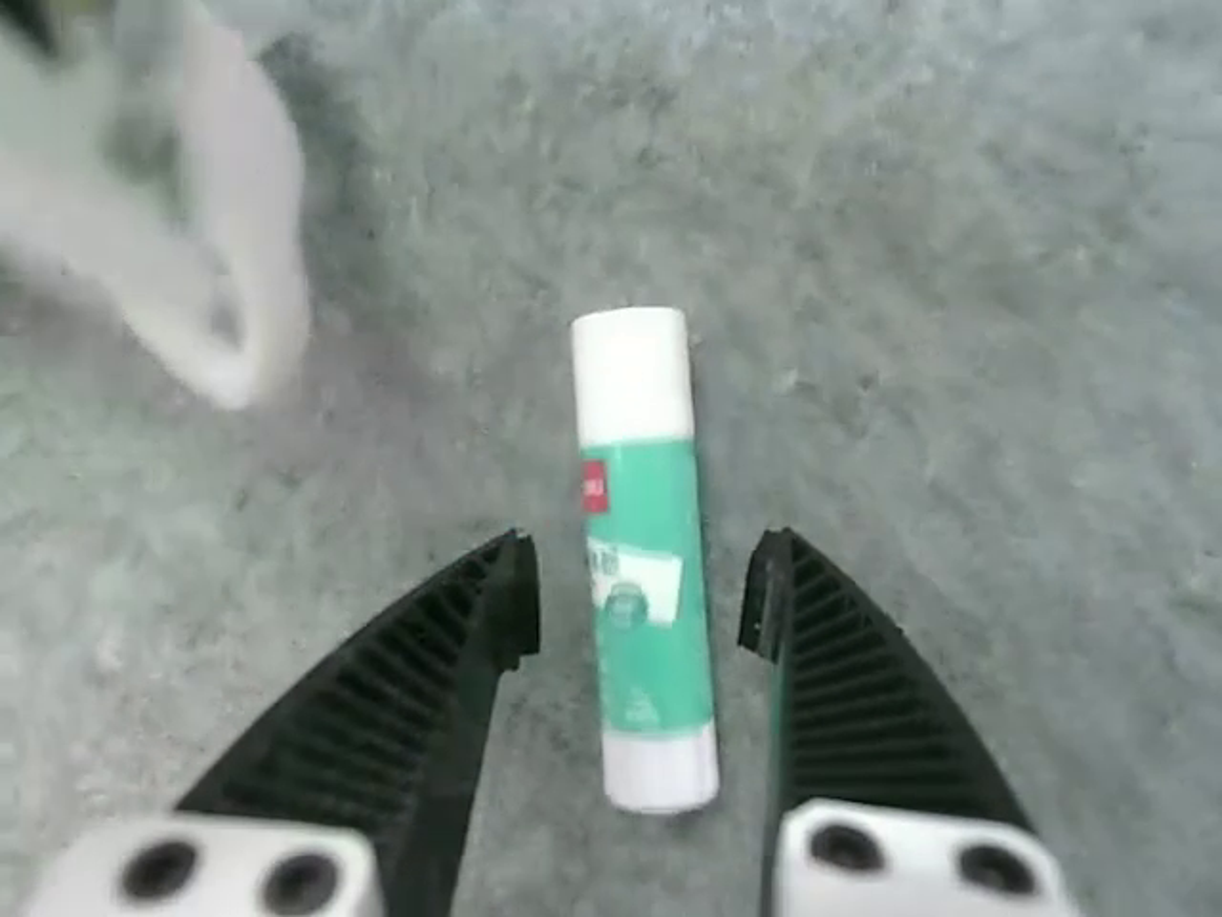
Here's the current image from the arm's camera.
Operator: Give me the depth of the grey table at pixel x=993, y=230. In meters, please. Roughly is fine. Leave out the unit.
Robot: 0.15
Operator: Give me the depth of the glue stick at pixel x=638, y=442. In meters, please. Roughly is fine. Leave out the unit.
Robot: 0.14
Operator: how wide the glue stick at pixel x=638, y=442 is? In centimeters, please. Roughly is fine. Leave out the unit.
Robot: 2
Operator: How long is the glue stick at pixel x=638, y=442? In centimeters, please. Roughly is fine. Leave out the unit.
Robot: 8
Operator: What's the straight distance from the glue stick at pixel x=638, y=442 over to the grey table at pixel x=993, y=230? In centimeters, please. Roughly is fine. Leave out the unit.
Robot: 7
